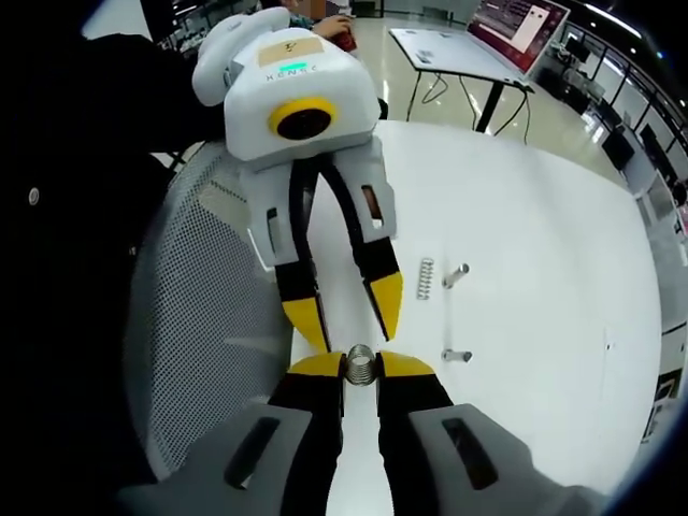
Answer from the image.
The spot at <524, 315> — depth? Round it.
25 cm.

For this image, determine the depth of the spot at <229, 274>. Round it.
23 cm.

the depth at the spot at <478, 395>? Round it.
21 cm.

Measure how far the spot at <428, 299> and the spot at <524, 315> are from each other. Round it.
15 cm.

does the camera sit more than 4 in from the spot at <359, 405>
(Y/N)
Y.

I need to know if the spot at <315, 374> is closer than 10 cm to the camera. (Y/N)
Y.

